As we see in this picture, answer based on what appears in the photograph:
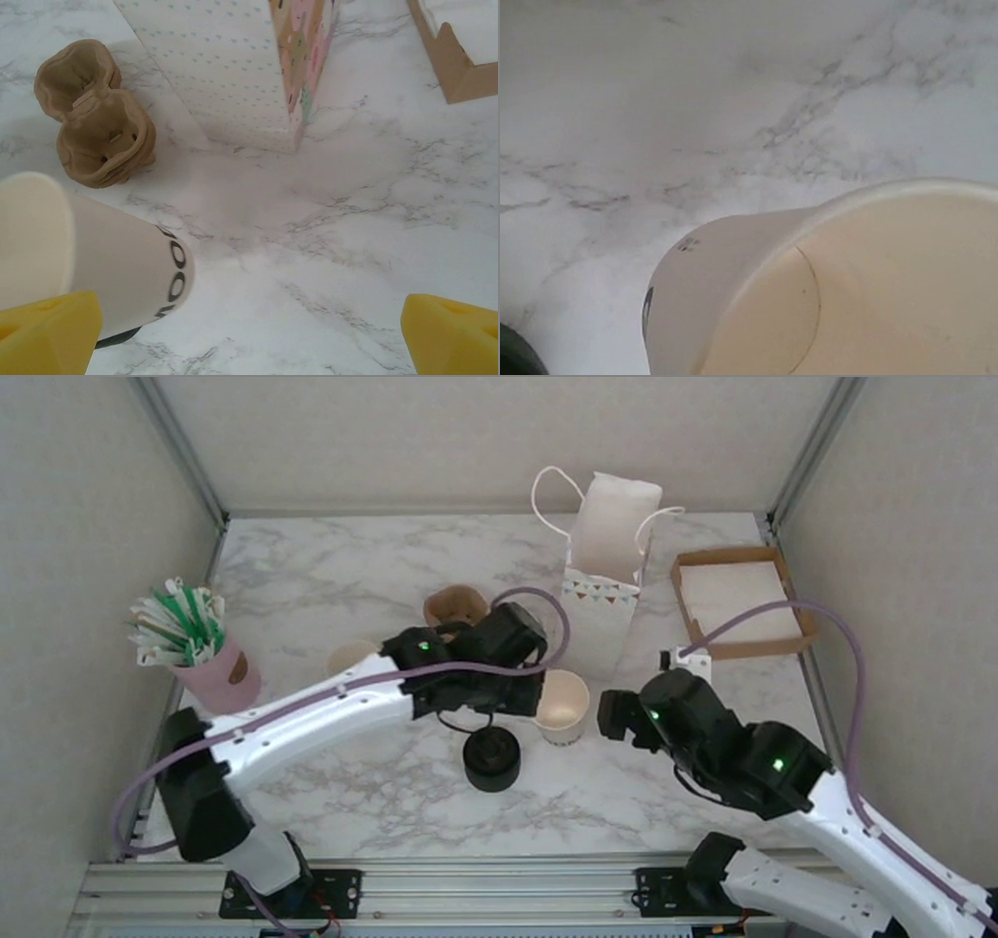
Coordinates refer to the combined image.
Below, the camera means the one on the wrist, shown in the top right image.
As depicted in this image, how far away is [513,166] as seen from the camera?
0.259 meters

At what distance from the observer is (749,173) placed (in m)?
0.314

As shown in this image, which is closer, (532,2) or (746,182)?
(532,2)

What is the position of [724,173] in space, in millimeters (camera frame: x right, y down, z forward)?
(-14, -7, 307)

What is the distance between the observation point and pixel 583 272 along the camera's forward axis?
26.9 centimetres

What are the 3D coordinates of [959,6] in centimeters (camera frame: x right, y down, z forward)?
(13.0, -11.2, 38.9)

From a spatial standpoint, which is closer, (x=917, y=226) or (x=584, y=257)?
(x=917, y=226)

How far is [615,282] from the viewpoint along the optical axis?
0.904 feet

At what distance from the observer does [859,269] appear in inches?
6.35

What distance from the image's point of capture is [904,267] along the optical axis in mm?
143

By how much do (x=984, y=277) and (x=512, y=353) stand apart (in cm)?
16.0

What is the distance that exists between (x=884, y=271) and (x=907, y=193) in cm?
6.3

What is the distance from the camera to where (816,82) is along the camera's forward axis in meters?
0.337

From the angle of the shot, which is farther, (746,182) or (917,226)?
(746,182)

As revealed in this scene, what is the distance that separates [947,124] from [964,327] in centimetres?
26.5

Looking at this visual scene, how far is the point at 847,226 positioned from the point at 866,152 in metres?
0.207

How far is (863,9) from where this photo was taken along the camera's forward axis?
14.00 inches

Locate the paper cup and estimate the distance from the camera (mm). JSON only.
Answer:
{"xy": [939, 367], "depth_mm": 141}
